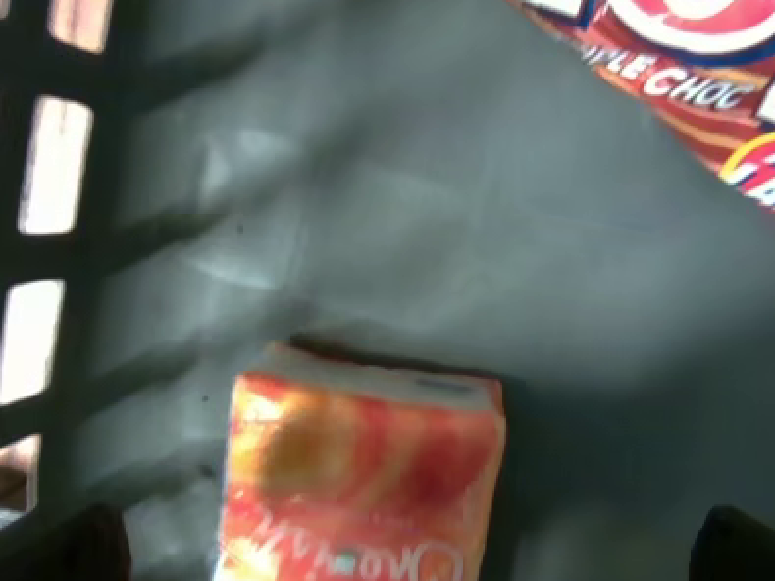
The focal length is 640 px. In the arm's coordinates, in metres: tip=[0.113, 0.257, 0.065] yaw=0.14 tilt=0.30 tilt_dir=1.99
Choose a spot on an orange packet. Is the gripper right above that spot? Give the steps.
Orange packet: pixel (367, 444)
Going straight down, the gripper lands at: (408, 480)
Error right in the picture ≈ -0.007 m
Error up in the picture ≈ 0.006 m
Picture right, in the arm's axes = (cos(yaw), sin(yaw)) = (cos(0.14), sin(0.14)) = (0.990, 0.140)
Picture up, in the arm's axes = (-sin(yaw), cos(yaw)) = (-0.140, 0.990)
Move = error right × picture right + error up × picture up = -0.007 × (0.990, 0.140) + 0.006 × (-0.140, 0.990) = (-0.008, 0.005) m
Target = tip + move = (0.113, 0.257) + (-0.008, 0.005) = (0.105, 0.262) m
Length of the move = √((-0.008)² + 0.005²) = 0.009 m
Lined up (within 0.02 m)? 0.009 < 0.02, so yes
